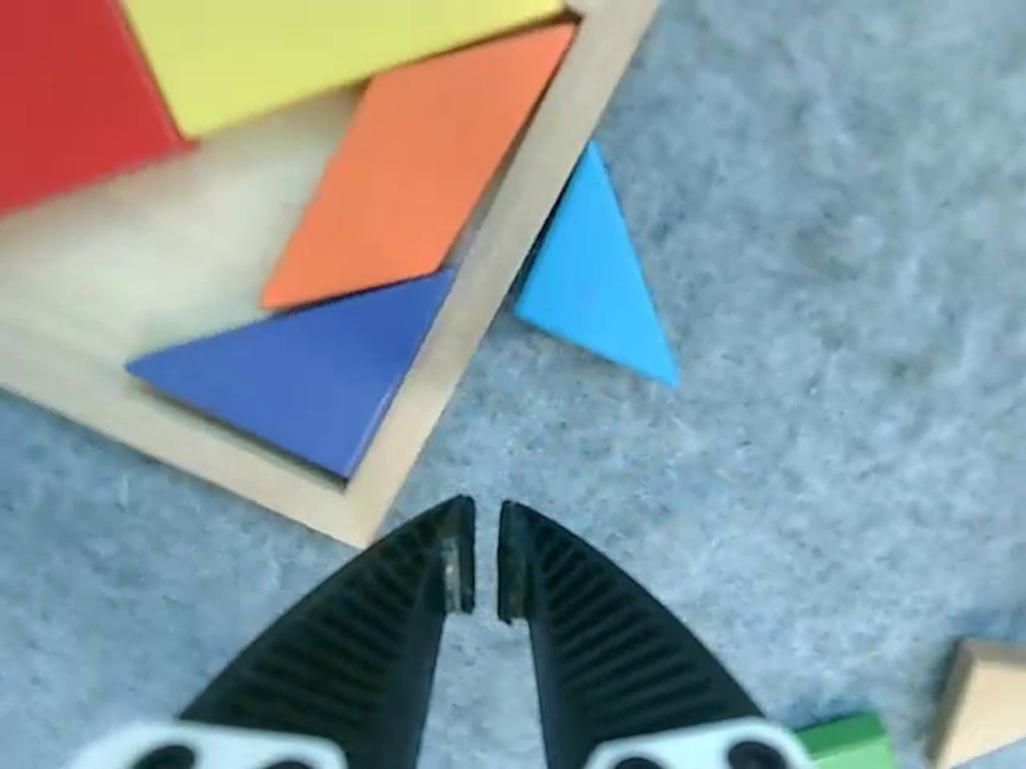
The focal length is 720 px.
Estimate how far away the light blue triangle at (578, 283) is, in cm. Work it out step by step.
Physical size ≈ 2.5 cm
Edges: (515, 307), (638, 262)
Apparent size = sqrt((638 - 515)^2 + (307 - 262)^2) = 131 px
Distance = focal length * physical size / apparent size = 720 * 2.5 / 131 = 13.7 cm
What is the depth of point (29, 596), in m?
0.165
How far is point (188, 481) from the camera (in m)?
0.156
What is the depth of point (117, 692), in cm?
17.3
